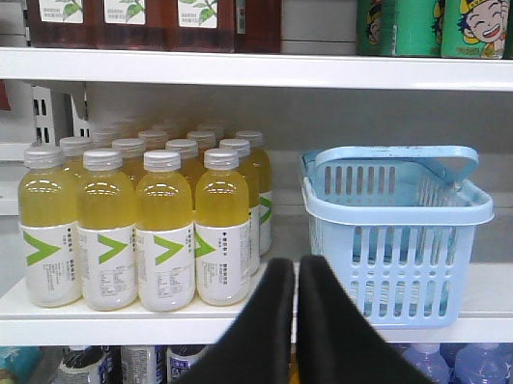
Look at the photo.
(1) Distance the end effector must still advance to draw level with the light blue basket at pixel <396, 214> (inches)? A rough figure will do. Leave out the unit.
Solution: 12
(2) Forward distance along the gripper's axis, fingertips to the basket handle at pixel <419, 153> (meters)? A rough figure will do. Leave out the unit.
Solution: 0.35
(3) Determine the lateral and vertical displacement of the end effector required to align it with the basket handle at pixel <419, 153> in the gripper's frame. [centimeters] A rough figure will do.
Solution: right 13; down 9
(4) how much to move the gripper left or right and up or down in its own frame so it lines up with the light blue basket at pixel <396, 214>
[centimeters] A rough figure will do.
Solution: right 10; down 14
